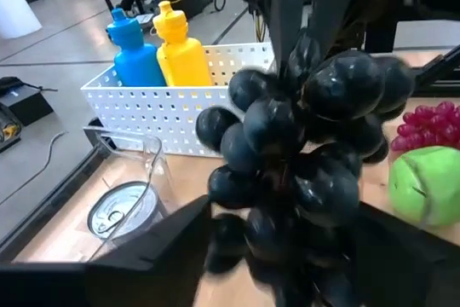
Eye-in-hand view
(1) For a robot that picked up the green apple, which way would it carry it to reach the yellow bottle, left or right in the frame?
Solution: left
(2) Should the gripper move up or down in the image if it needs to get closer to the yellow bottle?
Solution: up
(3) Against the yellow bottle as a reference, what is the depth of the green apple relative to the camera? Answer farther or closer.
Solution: closer
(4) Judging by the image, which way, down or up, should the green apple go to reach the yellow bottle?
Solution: up
